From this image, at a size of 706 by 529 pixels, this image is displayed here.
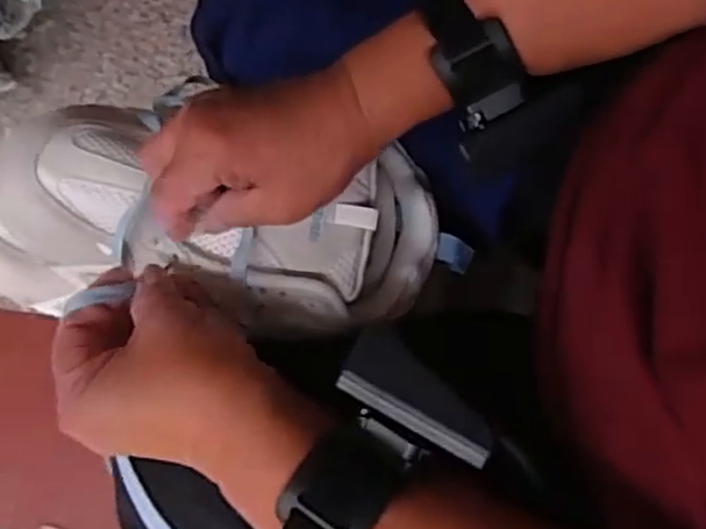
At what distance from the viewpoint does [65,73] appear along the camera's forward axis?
37.98 inches

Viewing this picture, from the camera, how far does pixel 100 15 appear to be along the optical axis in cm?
97.9

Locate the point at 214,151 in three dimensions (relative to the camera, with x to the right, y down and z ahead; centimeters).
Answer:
(-6.0, -5.2, 34.2)

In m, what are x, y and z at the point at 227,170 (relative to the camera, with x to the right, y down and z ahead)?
(-0.055, -0.044, 0.345)

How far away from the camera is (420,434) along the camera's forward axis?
32.3cm

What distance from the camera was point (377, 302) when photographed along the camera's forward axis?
432 mm

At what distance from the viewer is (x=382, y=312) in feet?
1.41

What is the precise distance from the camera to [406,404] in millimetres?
327

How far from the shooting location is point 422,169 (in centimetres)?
45.1

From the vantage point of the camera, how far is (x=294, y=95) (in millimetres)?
359

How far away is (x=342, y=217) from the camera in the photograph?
39.9 cm
